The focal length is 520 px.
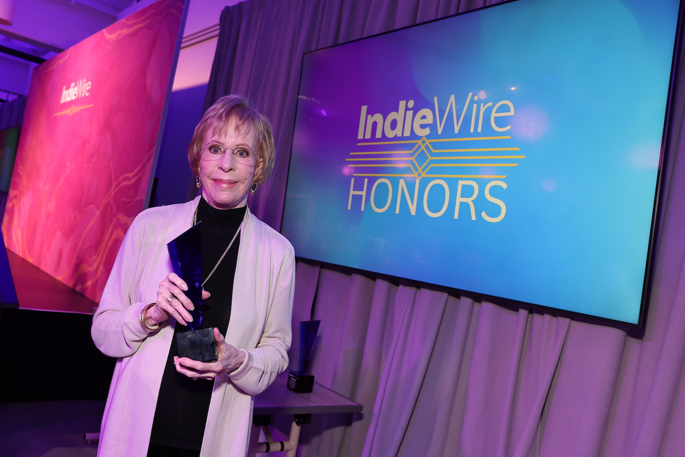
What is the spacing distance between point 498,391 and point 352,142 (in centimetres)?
138

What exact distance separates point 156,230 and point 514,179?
134 cm

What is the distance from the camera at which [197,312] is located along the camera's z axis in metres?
1.06

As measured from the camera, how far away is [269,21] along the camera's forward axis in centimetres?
365

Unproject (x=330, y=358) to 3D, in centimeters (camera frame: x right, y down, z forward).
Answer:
(-6, 69, 274)

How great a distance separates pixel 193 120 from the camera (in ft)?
15.6

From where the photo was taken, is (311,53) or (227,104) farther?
(311,53)

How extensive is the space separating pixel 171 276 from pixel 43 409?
10.8 feet

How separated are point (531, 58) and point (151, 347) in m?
1.72

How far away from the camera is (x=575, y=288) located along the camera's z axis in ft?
5.85

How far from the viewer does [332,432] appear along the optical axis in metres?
2.62

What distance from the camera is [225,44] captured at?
4127mm

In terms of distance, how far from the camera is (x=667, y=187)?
1727mm

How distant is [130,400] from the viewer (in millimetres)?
1216

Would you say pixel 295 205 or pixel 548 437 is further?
pixel 295 205

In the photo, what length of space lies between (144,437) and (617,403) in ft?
4.91

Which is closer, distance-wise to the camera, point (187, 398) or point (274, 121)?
point (187, 398)

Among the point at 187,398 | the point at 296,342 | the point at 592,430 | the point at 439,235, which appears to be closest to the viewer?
the point at 187,398

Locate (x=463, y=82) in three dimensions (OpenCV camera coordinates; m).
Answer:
(0.52, -0.63, 2.23)

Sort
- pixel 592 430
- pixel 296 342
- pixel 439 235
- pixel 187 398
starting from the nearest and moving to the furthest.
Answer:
1. pixel 187 398
2. pixel 592 430
3. pixel 439 235
4. pixel 296 342

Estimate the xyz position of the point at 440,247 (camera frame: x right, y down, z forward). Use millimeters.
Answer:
(415, 80, 2194)

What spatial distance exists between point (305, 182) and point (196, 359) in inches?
76.5

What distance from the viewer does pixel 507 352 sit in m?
2.03
